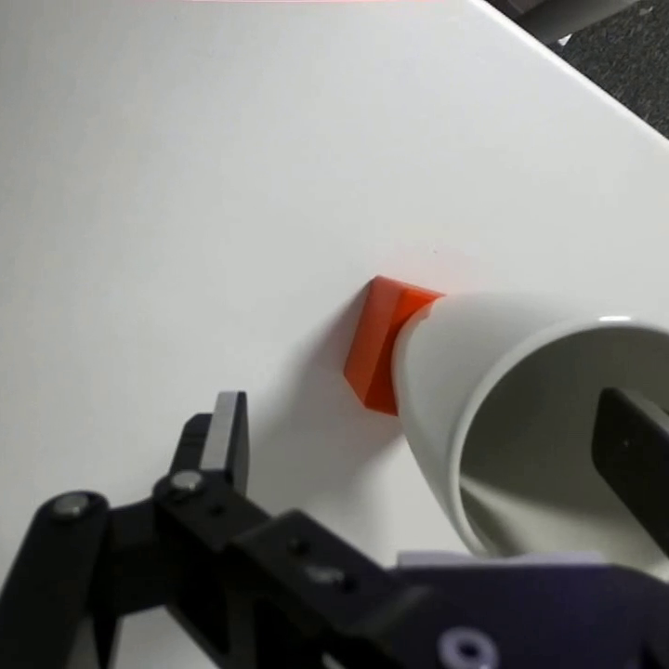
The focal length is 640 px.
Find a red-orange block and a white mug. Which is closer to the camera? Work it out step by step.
Red-orange block: pixel (398, 298), depth ≈ 24.3 cm
White mug: pixel (505, 359), depth ≈ 13.9 cm
Depths: 13.9 < 24.3
Closer: white mug
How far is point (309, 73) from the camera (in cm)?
26.8
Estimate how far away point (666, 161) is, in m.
0.291
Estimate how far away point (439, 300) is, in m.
0.238
